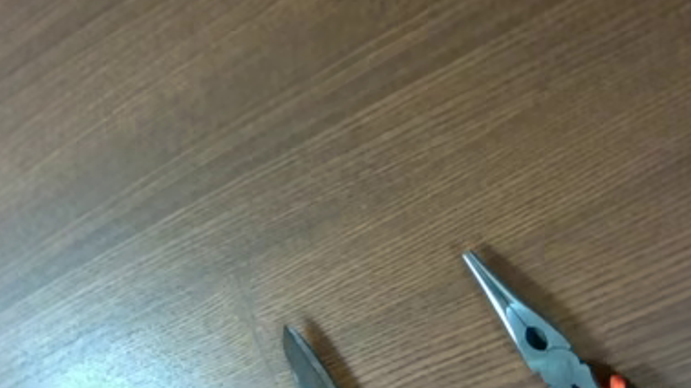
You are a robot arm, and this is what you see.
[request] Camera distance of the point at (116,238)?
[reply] 325 mm.
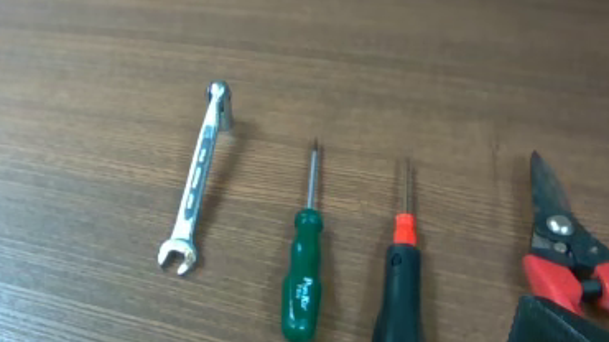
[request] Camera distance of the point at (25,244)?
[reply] 284 mm.
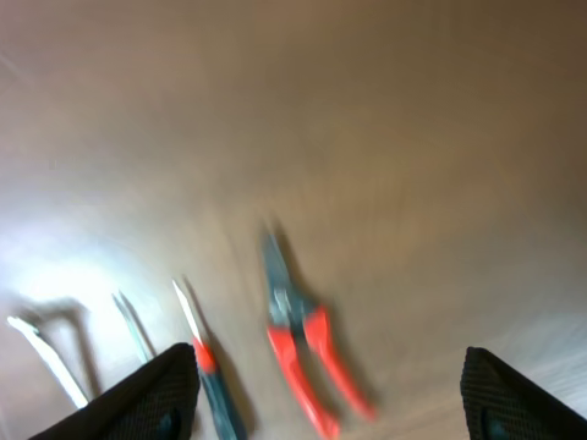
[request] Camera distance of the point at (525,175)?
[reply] 304 mm.
